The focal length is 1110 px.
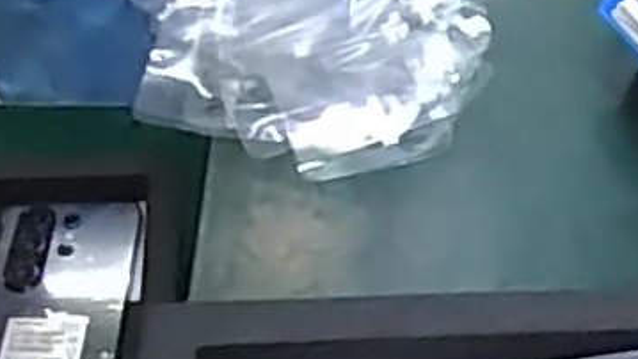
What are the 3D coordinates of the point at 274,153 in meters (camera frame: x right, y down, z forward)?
(-0.020, -0.012, 0.514)

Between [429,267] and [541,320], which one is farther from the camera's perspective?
[429,267]

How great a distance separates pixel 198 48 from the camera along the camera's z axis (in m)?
0.567

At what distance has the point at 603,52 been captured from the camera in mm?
568

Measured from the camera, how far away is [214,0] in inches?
22.86

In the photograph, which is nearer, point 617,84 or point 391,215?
point 391,215

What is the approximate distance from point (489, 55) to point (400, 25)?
0.048 metres

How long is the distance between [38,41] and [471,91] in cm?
63.4

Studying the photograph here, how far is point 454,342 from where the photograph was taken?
412 mm

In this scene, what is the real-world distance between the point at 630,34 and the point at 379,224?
15.1 centimetres

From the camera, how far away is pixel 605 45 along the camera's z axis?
569 mm

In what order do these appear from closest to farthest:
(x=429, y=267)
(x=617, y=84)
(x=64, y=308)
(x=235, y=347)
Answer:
(x=235, y=347) → (x=429, y=267) → (x=617, y=84) → (x=64, y=308)

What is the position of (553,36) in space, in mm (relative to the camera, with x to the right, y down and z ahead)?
(123, -75, 574)

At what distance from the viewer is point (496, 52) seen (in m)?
0.571

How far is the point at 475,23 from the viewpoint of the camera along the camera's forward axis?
580mm

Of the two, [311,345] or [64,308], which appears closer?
[311,345]

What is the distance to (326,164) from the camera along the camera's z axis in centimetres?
50.7

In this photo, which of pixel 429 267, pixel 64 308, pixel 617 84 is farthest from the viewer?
pixel 64 308

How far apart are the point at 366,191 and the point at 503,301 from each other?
10.6cm

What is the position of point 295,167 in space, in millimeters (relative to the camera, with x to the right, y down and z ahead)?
(-10, -5, 503)

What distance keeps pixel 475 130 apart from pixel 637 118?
8.4 cm

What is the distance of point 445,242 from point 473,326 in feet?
0.231

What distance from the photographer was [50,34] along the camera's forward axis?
104.9 cm
